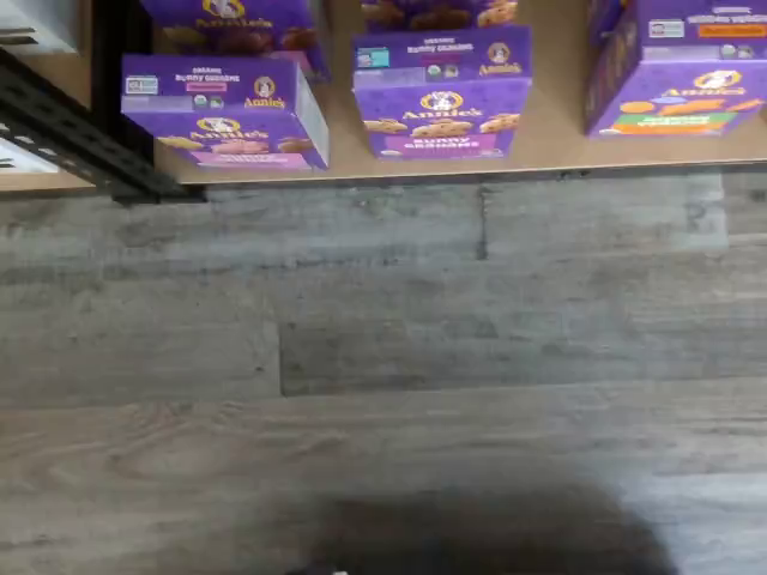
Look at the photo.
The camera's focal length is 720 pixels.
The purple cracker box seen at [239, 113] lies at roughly 56.9 centimetres from the camera.
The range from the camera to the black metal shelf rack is 62.8 centimetres.
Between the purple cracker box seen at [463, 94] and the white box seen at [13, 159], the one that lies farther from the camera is the white box.
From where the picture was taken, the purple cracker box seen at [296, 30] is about 64.3 centimetres away.
